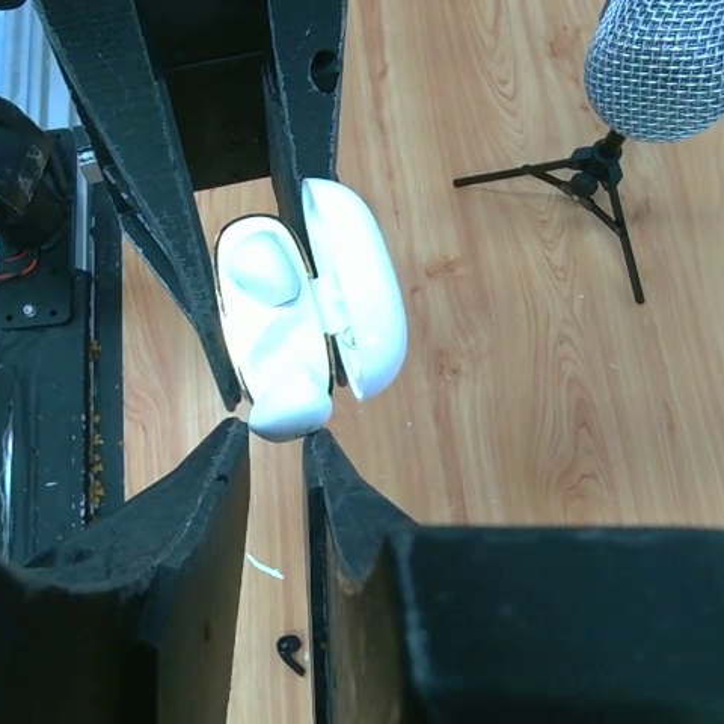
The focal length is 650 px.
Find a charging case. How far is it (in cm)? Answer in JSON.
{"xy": [303, 309], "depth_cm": 15.1}
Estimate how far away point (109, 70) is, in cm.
14.2
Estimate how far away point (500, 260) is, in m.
0.563
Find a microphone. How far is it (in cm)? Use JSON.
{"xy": [681, 53], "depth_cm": 16.1}
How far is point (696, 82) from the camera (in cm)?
16.4
